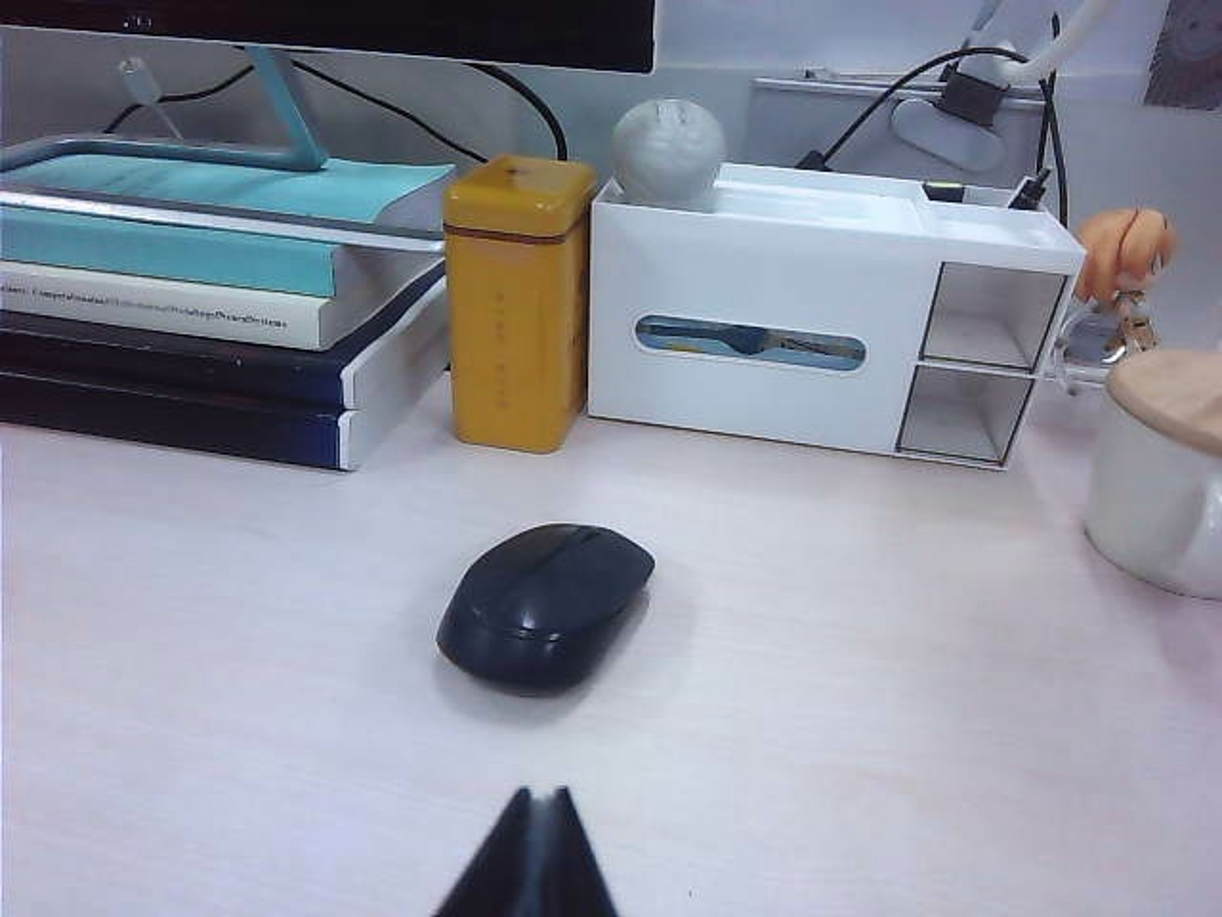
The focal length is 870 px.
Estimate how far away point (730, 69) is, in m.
0.558
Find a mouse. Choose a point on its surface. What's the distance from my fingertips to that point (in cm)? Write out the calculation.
Where the fingertips would meet: at (540, 794), depth ≈ 9.6 cm
Mouse: at (548, 604), depth ≈ 30.7 cm
Forward = object depth - fingertip depth = 30.7 - 9.6 = 21.1 cm
Right of the fingertips ≈ -1.7 cm
Down from the fingertips ≈ 1.6 cm
Total distance = √(forward² + right² + down²) = √(21.1² + (-1.7)² + 1.6²) = 21.2 cm
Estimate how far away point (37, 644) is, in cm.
31.8
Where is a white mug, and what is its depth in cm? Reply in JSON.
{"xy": [1165, 474], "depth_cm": 35.5}
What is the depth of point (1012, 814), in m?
0.277
